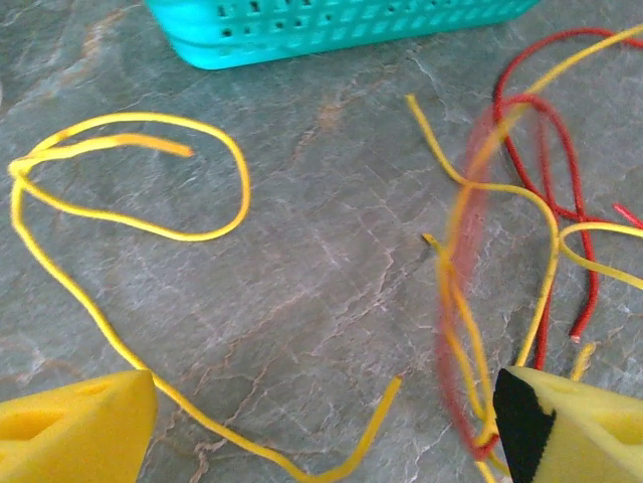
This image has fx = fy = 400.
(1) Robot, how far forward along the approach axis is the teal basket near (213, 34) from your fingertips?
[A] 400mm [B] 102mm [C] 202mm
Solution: [B] 102mm
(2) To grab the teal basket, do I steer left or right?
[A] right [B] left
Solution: [B] left
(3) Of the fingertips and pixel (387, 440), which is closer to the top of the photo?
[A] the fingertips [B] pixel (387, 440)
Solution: [A] the fingertips
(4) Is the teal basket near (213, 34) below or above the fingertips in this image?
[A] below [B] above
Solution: [B] above
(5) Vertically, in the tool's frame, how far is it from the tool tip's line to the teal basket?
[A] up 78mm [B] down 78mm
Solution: [A] up 78mm
